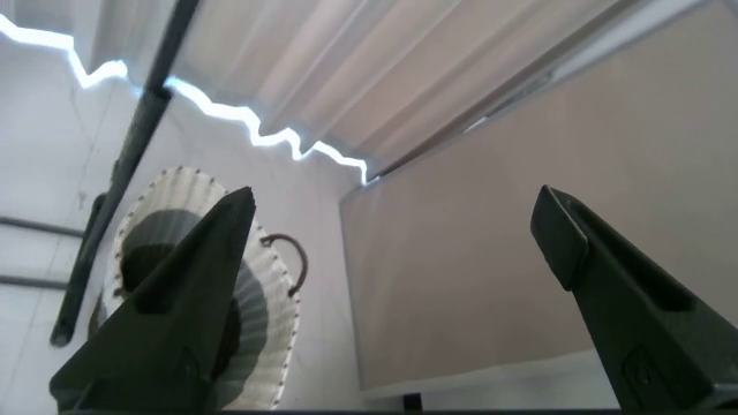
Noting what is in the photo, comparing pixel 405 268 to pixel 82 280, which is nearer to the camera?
pixel 82 280

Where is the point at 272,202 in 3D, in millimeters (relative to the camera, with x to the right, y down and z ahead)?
(-373, -18, 1497)

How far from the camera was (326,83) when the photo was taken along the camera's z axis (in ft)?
4.363

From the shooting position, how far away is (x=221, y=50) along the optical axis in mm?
1200

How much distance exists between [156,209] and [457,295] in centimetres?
91.1

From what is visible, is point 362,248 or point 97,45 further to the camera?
point 362,248

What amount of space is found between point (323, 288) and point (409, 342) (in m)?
0.406

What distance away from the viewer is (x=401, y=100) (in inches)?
56.05

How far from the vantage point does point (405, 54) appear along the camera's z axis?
1.228 meters

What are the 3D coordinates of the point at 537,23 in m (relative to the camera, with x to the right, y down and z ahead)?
(0.539, -0.573, 1.152)

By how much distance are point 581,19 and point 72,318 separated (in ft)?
5.404

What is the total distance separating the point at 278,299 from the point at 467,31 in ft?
3.263

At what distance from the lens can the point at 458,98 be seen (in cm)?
145.4

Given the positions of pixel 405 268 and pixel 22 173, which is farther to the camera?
pixel 405 268

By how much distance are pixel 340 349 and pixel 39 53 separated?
139.0 centimetres

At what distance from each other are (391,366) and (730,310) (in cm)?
93.0

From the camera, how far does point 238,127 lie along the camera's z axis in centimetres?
152.1

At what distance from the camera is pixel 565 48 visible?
1167mm

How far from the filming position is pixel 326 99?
4.605ft

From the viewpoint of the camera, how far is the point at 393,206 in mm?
1544

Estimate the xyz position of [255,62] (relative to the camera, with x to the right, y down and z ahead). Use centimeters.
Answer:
(-37.4, -48.9, 125.8)
